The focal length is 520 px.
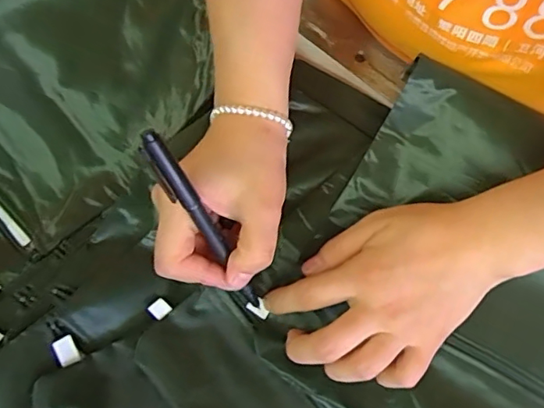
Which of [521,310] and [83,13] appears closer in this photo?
[521,310]

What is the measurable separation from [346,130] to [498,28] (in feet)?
0.395

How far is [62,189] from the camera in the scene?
0.412 m

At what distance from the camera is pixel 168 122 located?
0.392 m

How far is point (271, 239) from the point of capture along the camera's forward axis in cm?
29.8

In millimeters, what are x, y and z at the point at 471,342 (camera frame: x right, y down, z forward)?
(126, 87, 322)

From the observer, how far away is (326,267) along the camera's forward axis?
1.045 ft

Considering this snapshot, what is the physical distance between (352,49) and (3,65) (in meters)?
0.280

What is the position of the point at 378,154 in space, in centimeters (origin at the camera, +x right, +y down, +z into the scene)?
(7.1, -3.2, 33.7)

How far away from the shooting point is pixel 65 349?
0.313m

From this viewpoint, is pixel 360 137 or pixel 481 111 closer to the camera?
pixel 481 111

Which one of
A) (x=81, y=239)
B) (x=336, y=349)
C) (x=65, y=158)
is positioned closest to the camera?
(x=336, y=349)

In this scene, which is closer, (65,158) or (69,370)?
(69,370)

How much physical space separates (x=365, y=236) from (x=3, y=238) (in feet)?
0.871

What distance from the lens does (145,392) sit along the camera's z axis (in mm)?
315

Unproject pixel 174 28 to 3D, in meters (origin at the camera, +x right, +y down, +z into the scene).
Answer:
(-0.076, -0.139, 0.419)

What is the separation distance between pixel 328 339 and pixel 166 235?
4.19 inches

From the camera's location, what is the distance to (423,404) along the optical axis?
30.8 centimetres

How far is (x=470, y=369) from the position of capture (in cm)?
31.7

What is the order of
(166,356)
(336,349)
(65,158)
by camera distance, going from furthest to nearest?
(65,158), (166,356), (336,349)

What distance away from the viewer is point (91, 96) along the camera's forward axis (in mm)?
423

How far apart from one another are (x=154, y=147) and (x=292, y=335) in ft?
0.462

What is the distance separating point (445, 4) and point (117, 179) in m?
0.260
